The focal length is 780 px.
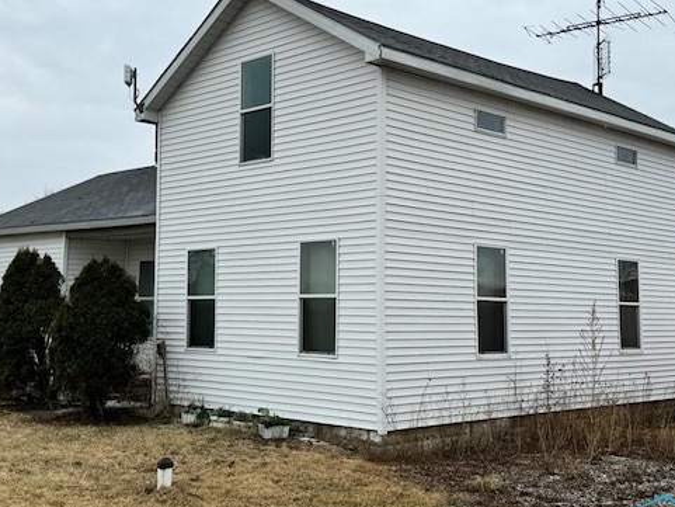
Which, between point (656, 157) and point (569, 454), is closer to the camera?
point (569, 454)

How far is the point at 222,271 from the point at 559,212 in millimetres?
4671

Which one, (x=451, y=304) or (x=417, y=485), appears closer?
(x=417, y=485)

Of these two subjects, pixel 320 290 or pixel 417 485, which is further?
pixel 320 290

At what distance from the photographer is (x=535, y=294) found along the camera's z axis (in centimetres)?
1028

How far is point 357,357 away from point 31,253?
638cm

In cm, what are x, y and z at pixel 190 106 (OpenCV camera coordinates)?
(-213, -213, 1124)

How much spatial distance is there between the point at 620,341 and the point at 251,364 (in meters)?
5.56

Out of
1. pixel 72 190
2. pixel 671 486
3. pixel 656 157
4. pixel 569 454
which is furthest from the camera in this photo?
pixel 72 190

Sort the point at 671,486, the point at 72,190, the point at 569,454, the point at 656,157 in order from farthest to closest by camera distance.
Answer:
the point at 72,190
the point at 656,157
the point at 569,454
the point at 671,486

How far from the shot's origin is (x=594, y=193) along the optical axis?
11.4 m

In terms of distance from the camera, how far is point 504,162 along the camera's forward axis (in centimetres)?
1004

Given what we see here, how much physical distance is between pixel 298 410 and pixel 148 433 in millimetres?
1860

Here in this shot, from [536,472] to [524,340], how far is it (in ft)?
8.44

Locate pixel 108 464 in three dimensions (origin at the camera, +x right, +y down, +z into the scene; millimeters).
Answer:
(-2223, 2043, 7692)

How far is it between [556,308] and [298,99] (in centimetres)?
444

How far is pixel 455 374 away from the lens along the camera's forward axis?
9145 mm

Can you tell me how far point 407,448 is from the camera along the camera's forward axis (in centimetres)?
851

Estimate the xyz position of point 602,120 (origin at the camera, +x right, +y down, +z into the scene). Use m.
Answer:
(3.84, -1.93, 11.27)

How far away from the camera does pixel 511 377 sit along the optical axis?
9.85 m

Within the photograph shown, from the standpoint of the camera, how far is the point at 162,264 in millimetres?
11379

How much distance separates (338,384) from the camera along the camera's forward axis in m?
8.79

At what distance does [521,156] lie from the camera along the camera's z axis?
10275 millimetres
